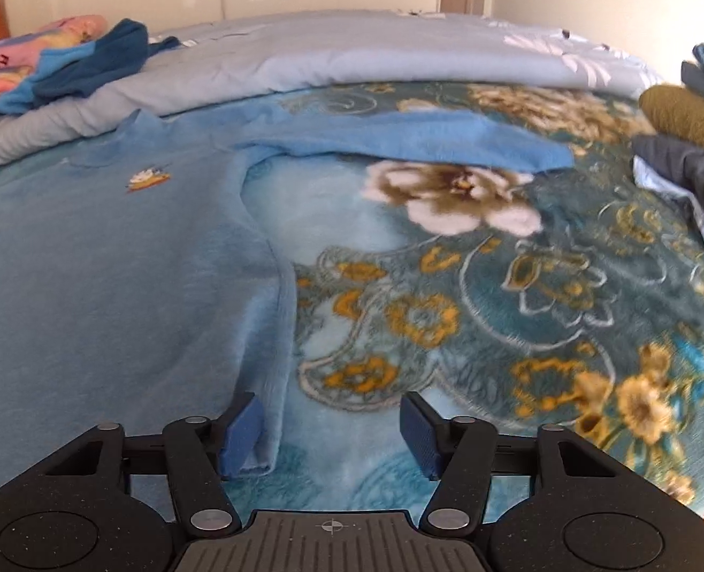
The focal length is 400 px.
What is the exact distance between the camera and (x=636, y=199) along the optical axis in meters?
0.318

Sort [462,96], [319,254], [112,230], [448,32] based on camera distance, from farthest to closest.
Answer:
[448,32] → [462,96] → [112,230] → [319,254]

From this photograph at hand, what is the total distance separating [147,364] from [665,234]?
1.363ft

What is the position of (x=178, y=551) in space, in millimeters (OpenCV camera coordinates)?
(-26, 40, 47)

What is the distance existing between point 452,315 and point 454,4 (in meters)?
3.776

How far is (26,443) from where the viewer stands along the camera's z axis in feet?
0.485

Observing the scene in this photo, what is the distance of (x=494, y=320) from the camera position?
0.692 feet

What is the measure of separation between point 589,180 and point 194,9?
1.808 m

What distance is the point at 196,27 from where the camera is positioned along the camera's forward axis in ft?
3.477

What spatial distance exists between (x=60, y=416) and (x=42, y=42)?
4.054 feet

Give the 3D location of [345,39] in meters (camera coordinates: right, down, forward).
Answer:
(-0.006, -0.417, 0.587)

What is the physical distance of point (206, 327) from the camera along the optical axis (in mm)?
206

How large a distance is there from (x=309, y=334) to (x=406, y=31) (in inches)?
27.63

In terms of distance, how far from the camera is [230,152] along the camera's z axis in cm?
35.3

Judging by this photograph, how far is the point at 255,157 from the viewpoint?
1.134 ft

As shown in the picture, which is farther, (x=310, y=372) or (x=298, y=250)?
(x=298, y=250)

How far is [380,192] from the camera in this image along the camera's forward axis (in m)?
0.303

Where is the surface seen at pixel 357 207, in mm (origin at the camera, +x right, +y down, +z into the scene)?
(4, -57, 288)

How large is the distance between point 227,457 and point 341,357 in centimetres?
11.2

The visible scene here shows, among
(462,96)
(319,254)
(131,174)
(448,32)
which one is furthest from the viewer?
(448,32)

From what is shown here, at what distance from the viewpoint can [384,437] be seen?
6.49 inches

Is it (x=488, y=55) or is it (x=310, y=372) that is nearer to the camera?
(x=310, y=372)

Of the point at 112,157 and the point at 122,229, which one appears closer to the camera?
the point at 122,229
